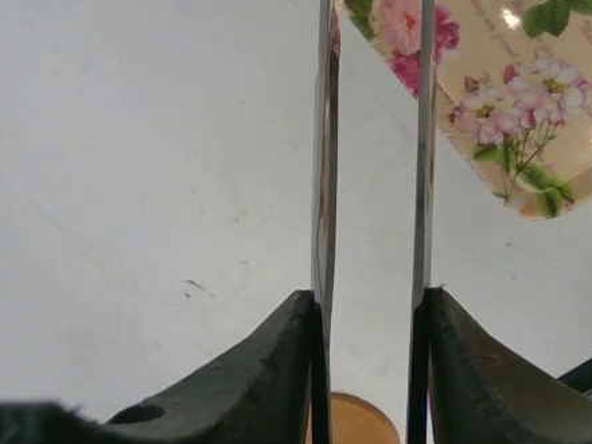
I'm trying to figure out if the spot at pixel (573, 70) or the spot at pixel (96, 246) is closer to the camera. Which?
the spot at pixel (573, 70)
From where this photo was taken, how far away is the spot at pixel (166, 176)?
~43.0 centimetres
whats closer to the camera the spot at pixel (349, 158) or the spot at pixel (59, 135)
the spot at pixel (349, 158)
